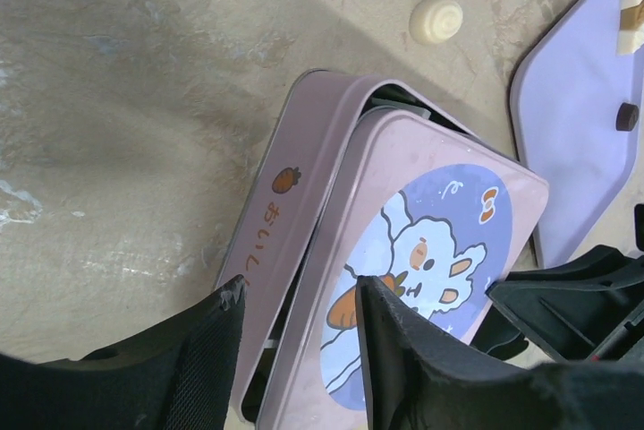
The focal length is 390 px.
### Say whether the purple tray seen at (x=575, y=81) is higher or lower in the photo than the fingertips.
Higher

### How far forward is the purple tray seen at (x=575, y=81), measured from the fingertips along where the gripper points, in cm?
26.5 centimeters

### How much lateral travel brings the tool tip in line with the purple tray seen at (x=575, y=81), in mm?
Right 246 millimeters

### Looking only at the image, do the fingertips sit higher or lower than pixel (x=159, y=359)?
Higher

